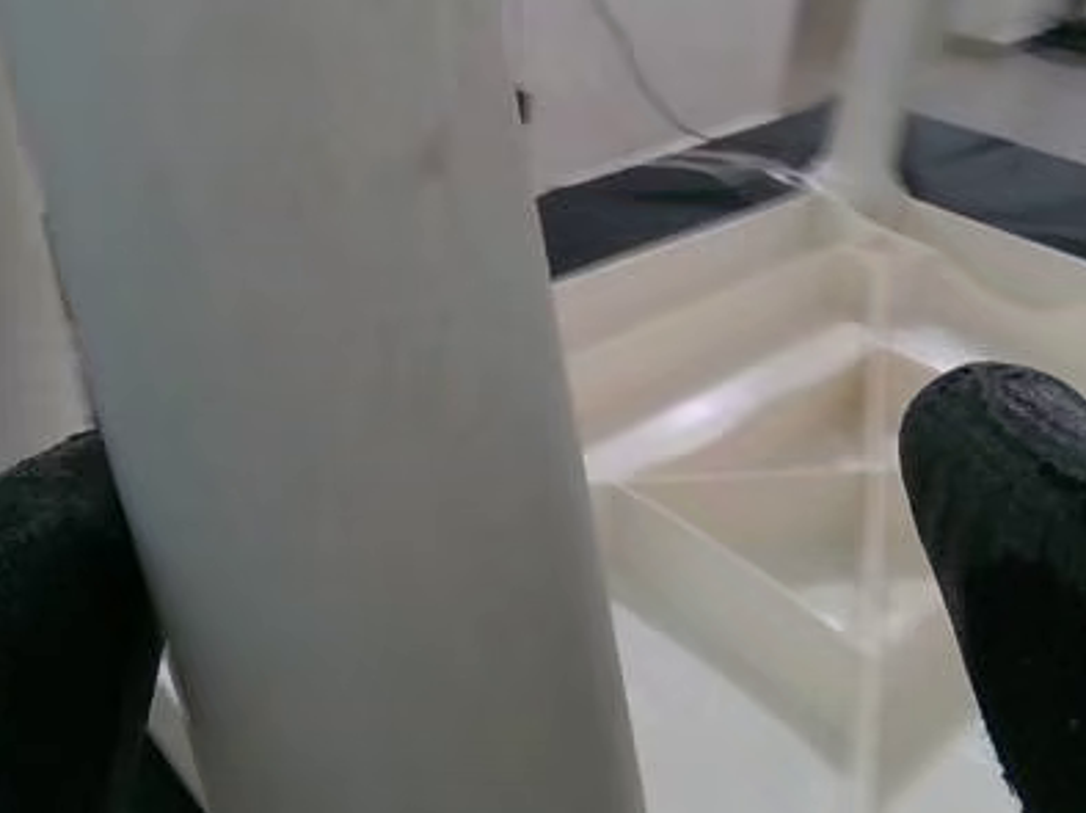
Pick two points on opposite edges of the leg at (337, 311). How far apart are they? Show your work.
Real size ~ 3.4 cm
Endpoints: (83, 364), (545, 269)
Apparent size = sqrt((545 - 83)**2 + (364 - 269)**2) = 472 px
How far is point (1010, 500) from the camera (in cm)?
8.1
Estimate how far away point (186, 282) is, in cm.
7.2
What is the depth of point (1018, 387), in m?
0.09
